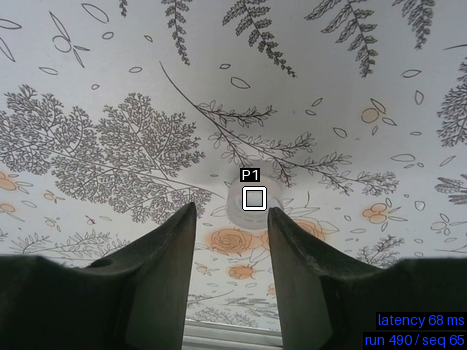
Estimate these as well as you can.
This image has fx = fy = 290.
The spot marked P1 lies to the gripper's right.
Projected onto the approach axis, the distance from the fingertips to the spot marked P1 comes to 11 millimetres.
